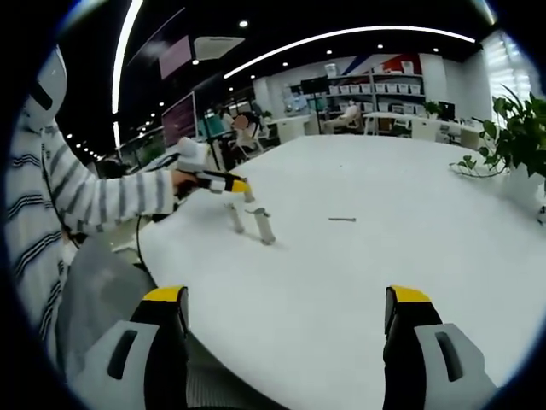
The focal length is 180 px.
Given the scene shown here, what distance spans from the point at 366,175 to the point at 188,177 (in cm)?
46.9

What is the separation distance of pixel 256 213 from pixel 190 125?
0.685m

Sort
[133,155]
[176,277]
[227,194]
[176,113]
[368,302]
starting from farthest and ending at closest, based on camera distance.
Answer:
1. [133,155]
2. [176,113]
3. [227,194]
4. [176,277]
5. [368,302]

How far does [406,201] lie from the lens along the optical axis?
0.331 m

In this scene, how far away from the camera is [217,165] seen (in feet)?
6.838

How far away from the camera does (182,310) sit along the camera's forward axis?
74mm

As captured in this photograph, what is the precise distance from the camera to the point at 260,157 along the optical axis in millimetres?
893

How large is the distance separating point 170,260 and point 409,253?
1.464 ft

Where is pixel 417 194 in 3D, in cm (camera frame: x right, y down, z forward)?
(32.4, -3.5, 34.2)

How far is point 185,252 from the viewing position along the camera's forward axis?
33.8cm

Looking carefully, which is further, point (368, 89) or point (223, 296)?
point (368, 89)

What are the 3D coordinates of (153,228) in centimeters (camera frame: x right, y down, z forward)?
(-41.2, 6.2, 47.2)

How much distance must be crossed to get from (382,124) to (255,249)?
5061mm

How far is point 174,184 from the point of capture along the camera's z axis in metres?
0.357

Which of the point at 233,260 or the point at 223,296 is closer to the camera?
the point at 223,296

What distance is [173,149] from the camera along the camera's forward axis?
0.819 m

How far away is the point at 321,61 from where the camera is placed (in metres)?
4.128

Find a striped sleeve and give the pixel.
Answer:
(103, 200)
